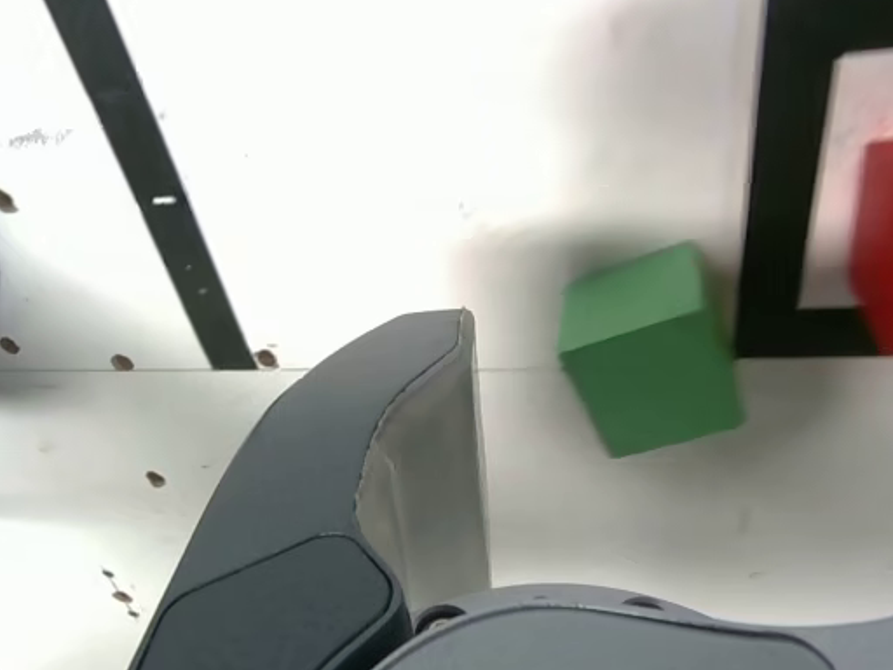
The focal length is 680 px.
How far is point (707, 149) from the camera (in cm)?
18.1
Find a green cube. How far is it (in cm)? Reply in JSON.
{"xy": [642, 348], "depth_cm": 17.4}
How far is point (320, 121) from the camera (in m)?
0.20
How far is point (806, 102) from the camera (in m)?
0.17
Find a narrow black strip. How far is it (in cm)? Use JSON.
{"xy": [143, 168], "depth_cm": 21.6}
